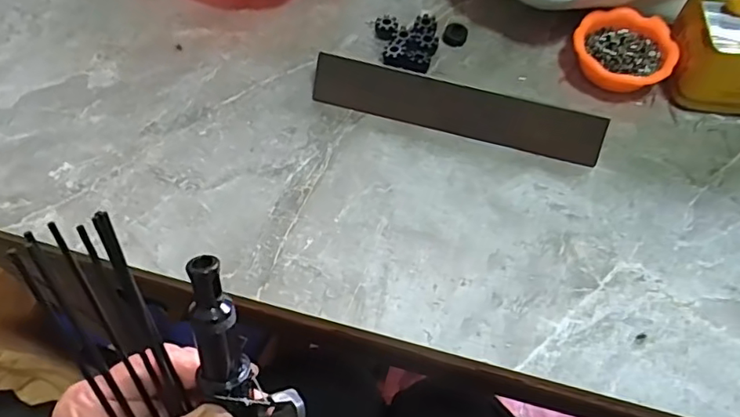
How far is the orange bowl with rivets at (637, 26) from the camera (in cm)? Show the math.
Opposite edges: (573, 49), (679, 49)
Real span ~ 8.3 cm
Apparent span = 679 - 573 = 106 px
Focal length ~ 550 px
Distance = focal length * real span / apparent span = 550 * 8.3 / 106 = 43.1 cm
